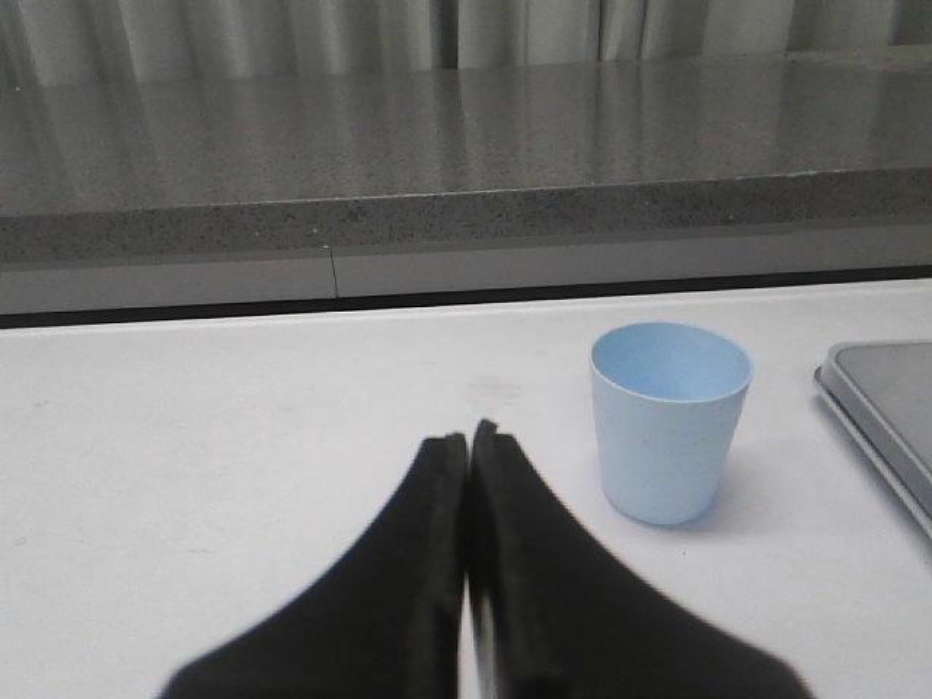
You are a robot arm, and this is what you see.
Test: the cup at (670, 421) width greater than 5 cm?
yes
